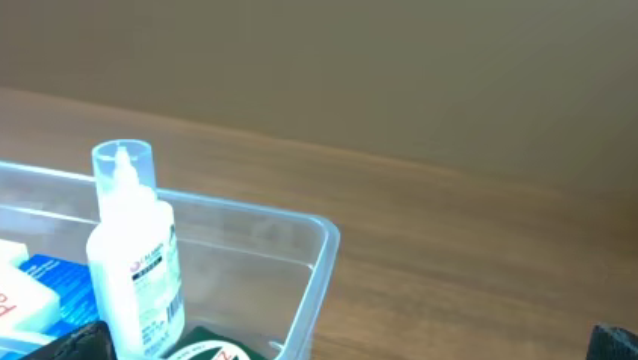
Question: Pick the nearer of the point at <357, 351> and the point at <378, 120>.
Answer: The point at <357, 351>.

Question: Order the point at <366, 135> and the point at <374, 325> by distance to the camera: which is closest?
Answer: The point at <374, 325>.

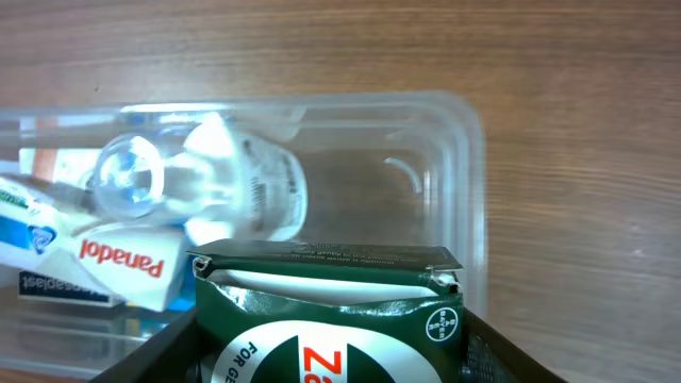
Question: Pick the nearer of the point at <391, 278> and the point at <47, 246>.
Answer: The point at <391, 278>.

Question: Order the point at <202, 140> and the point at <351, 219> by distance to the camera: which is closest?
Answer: The point at <202, 140>.

